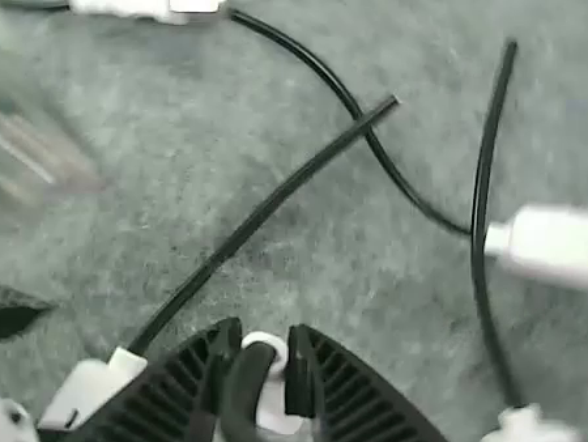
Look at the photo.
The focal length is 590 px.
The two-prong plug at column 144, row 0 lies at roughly 8 inches from the camera.
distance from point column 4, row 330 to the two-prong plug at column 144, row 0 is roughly 5 inches
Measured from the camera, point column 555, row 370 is 9 inches away.
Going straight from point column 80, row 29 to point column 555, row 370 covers 9 inches.
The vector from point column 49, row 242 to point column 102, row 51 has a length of 3 inches.
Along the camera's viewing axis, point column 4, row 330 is 7 inches out.
